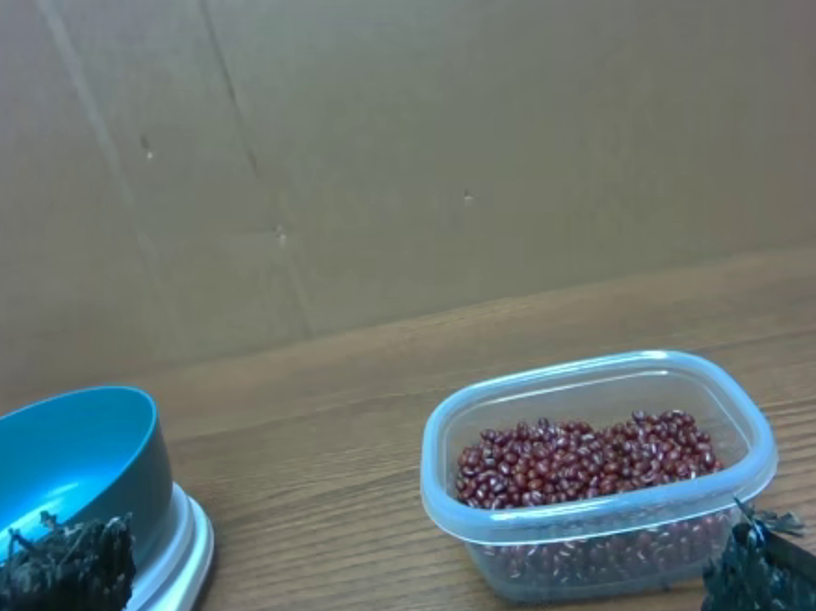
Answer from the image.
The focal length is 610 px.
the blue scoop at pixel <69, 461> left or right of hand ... Left.
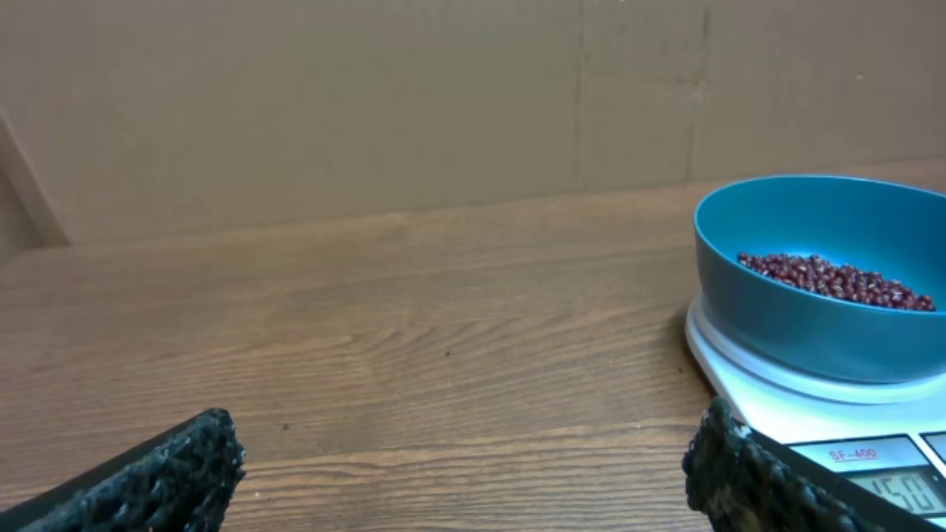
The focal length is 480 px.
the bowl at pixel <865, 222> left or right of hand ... Right.
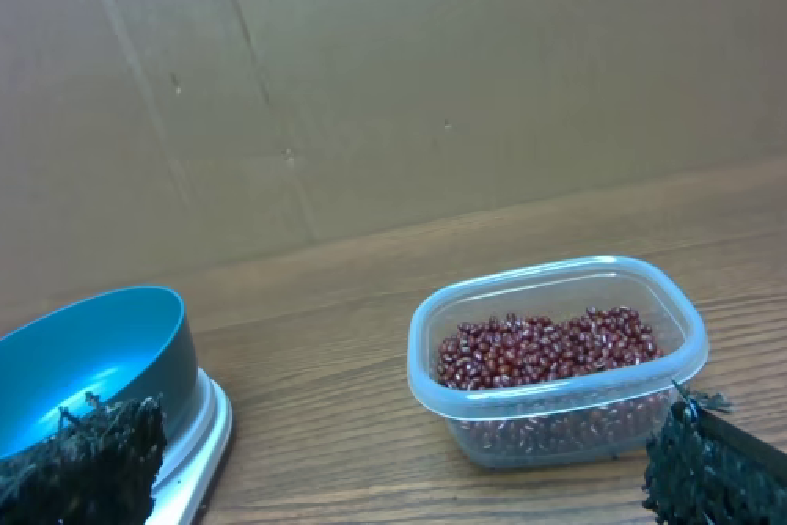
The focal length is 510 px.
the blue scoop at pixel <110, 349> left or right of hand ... Left.
